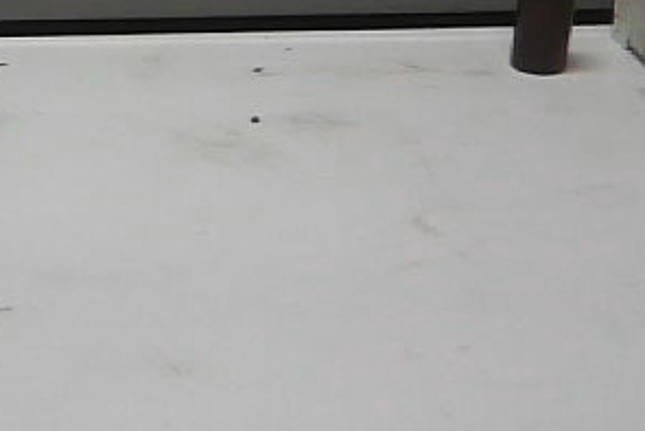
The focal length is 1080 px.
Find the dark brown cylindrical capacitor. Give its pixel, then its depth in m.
(545, 3), 0.575 m
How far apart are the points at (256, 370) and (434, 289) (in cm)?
8.4
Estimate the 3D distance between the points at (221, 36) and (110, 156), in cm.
16.5
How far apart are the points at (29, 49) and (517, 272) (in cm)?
33.1
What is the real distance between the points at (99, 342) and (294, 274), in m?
0.084
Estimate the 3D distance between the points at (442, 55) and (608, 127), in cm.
11.5
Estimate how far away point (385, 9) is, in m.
0.662
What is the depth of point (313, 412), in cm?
35.0
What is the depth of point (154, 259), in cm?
43.5
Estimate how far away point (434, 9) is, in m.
0.663
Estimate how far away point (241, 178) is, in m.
0.497
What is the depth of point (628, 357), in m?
0.374
